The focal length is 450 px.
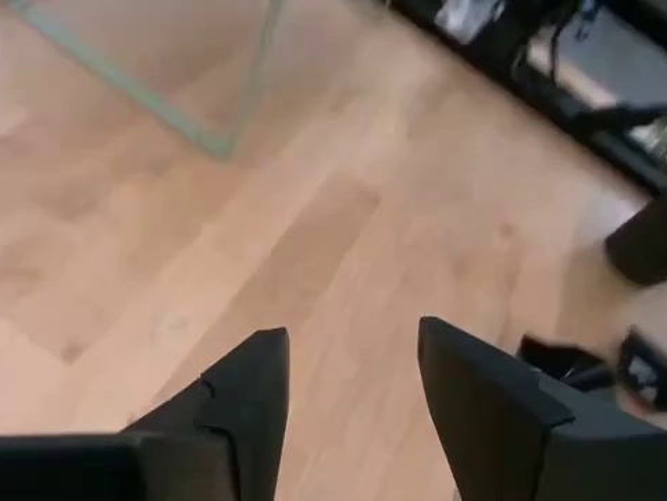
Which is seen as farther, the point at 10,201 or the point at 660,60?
the point at 660,60

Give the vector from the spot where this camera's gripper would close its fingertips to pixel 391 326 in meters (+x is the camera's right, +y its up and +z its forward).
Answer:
(0.038, -0.035, 0.220)

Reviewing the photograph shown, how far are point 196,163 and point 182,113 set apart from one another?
0.049 m

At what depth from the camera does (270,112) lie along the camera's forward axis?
0.391m

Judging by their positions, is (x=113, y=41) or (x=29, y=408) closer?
(x=29, y=408)

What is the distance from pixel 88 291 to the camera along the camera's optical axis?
0.257 metres

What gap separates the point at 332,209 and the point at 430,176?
120 mm

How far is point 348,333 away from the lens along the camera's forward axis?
0.313 m

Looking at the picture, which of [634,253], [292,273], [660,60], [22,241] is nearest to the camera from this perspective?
[22,241]

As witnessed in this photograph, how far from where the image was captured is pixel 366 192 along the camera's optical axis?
0.388m

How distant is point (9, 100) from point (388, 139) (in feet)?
1.014

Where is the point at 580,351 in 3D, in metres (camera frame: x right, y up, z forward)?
(0.187, -0.077, 0.350)

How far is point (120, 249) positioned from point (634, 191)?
58.7 centimetres

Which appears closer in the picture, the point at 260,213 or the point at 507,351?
the point at 260,213

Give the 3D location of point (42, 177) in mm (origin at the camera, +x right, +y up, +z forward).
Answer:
(-189, 47, 280)

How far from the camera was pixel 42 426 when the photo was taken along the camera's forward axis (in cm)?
21.6

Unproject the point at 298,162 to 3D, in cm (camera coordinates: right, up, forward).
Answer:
(-3.0, 7.3, 37.5)

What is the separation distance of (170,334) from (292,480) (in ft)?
0.361

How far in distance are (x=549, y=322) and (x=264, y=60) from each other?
1.145 ft

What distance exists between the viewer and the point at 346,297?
1.076 feet

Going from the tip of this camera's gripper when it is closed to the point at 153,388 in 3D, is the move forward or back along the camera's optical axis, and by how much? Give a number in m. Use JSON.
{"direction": "forward", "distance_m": 0.136}

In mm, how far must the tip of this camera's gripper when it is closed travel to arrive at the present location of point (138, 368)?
185

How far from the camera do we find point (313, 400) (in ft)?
0.918

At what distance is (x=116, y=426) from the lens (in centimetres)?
22.9

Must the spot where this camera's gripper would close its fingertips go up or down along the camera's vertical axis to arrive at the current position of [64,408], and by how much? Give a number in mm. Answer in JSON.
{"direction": "down", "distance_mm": 62}

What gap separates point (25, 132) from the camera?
0.951 feet

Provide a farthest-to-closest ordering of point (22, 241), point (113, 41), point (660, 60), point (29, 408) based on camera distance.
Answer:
point (660, 60) > point (113, 41) > point (22, 241) > point (29, 408)
